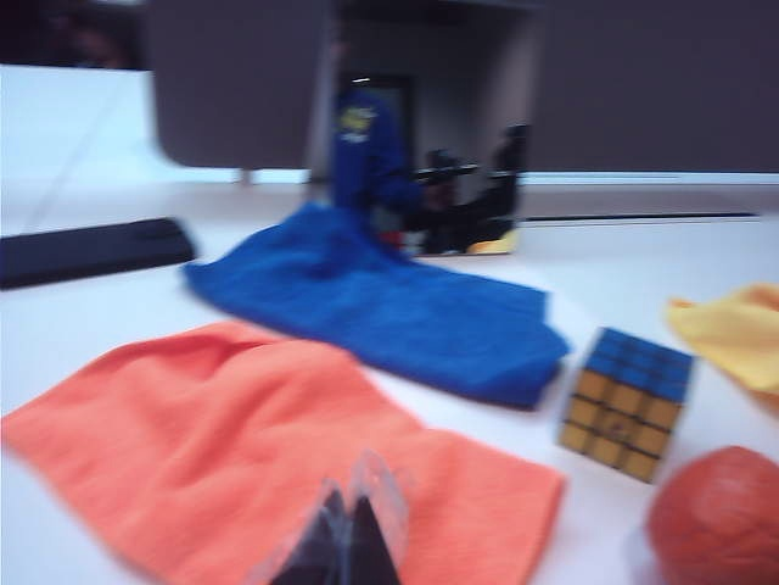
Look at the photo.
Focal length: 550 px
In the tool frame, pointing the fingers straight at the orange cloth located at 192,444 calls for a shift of 10 centimeters left and 13 centimeters down.
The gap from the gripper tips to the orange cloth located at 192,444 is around 22 centimeters.
